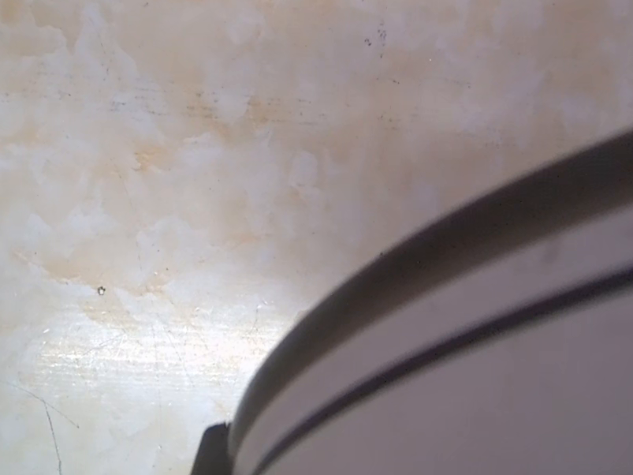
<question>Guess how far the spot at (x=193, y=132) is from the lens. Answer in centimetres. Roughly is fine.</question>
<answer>24 centimetres, roughly.</answer>
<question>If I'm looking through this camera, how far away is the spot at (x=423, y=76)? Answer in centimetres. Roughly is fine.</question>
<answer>Estimated at 26 centimetres.</answer>
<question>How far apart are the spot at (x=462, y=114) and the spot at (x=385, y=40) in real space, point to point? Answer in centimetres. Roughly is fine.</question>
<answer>Roughly 5 centimetres.</answer>
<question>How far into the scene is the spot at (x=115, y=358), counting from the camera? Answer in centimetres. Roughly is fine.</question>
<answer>I'd estimate 26 centimetres.</answer>
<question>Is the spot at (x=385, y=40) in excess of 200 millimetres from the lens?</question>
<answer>Yes.</answer>
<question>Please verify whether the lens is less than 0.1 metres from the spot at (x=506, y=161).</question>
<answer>No.</answer>
